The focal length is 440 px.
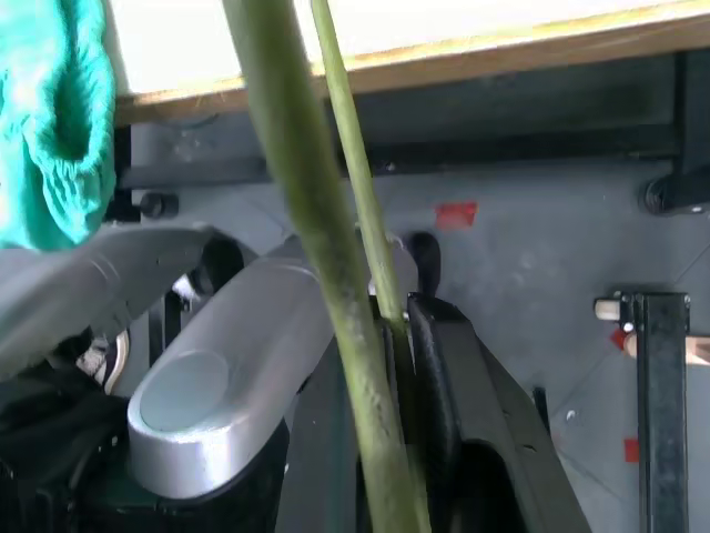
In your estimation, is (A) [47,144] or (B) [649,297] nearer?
(A) [47,144]

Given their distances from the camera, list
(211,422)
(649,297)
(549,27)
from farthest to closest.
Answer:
1. (649,297)
2. (211,422)
3. (549,27)

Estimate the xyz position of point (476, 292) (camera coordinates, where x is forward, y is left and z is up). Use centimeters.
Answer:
(79.0, -23.0, -4.8)

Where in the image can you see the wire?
(382, 279)

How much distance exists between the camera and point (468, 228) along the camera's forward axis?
78.1 centimetres

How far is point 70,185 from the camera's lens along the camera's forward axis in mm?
142

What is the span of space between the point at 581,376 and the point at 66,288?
2.488 ft

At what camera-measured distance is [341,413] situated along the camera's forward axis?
65 mm

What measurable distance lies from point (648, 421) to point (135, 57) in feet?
2.51

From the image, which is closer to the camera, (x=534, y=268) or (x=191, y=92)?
(x=191, y=92)

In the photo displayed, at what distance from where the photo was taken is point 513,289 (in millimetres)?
765

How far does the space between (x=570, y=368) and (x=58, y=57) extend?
0.81m

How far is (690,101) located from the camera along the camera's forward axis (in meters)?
0.57

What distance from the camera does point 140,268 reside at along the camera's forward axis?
460 mm

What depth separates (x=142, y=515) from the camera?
0.25m

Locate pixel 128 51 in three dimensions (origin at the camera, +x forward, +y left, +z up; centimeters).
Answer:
(14.1, 7.2, 7.0)

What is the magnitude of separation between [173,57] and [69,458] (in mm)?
237

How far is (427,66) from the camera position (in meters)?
0.12
